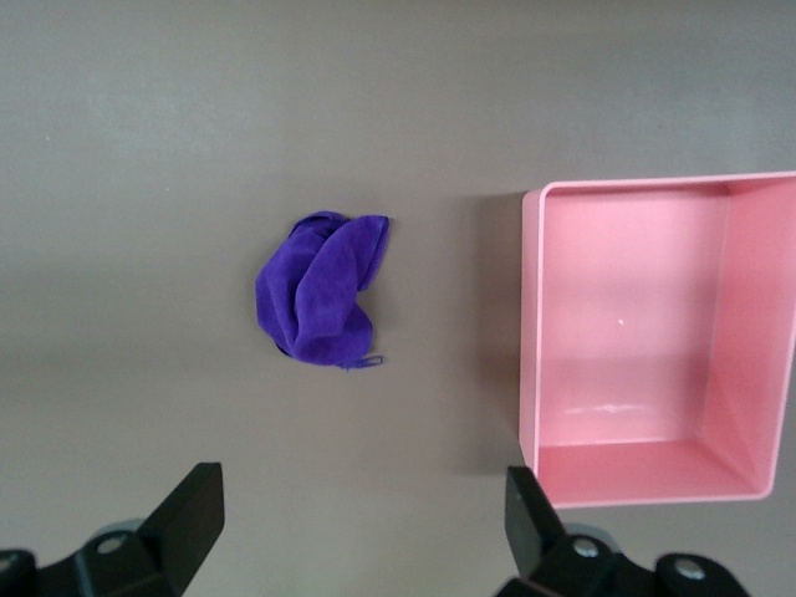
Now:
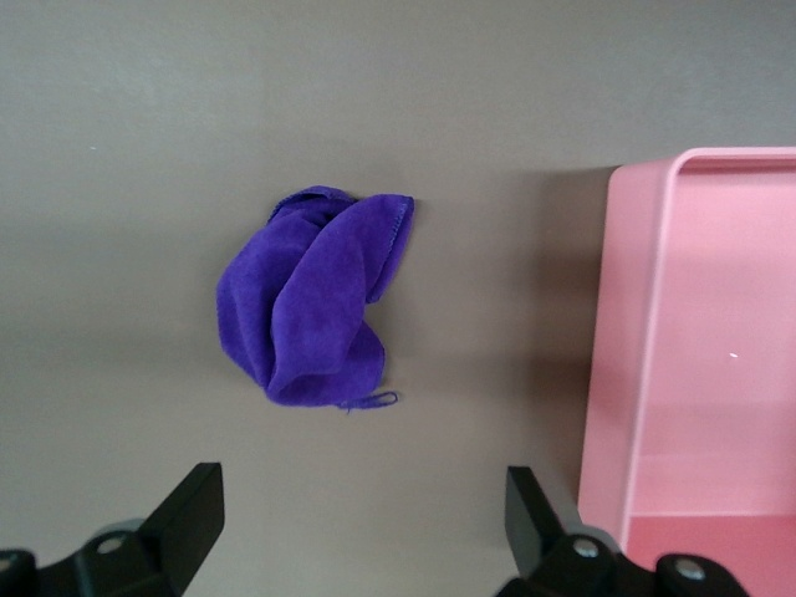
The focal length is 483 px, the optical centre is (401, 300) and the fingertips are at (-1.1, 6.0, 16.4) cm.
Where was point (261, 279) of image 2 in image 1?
[287, 273]
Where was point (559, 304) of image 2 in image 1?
[493, 291]
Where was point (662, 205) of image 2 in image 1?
[539, 221]
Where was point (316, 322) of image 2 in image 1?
[324, 301]
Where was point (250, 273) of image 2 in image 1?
[280, 269]
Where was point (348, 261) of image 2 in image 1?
[345, 261]
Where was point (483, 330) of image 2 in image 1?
[441, 309]
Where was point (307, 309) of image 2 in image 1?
[318, 292]
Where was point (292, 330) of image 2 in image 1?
[309, 305]
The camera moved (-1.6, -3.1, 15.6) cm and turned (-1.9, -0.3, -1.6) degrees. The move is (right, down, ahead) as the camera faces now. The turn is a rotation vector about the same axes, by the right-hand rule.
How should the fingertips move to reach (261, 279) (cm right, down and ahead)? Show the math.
Match in image 1: (287, 273)
Lens distortion: small, but the shift is too small to rely on once the turn is undone
Depth by eye ≈ 30.5 cm
Right of the camera = (x - centre x) · depth / focal length = (261 - 401) · 30.5 / 483 = -8.8 cm
Down from the camera = (y - centre y) · depth / focal length = (279 - 300) · 30.5 / 483 = -1.3 cm
From the fingertips = (right, down, depth) - fingertips = (-8.8, -1.3, 30.5) - (-1.1, 6.0, 16.4) = (-7.7, -7.3, 14.1) cm
Would the fingertips close on that exact spot? no
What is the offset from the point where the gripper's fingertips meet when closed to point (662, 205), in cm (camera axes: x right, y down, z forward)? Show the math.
Match in image 1: (539, 221)
Lens distortion: small
With the camera's turn undone = (539, 221) rotated by (1.9, 0.3, 1.6) degrees = (545, 208)
Parallax in x = 545 - 662 = -117 px
Pixels from centre = 545 - 401 = 144 px
Depth = (focal length · move right - pixels from centre · move ahead) / parallax = (483 · (-1.6) - 144 · 15.6) / (-117) = (-772.8 - 2246.4) / (-117) = -3019.2 / (-117) = 25.8 cm
Right of the camera ≈ 14.1 cm
Down from the camera ≈ -5.1 cm
From the fingertips = (right, down, depth) - fingertips = (14.1, -5.1, 25.8) - (-1.1, 6.0, 16.4) = (15.2, -11.1, 9.4) cm
Would the fingertips close on that exact spot? no
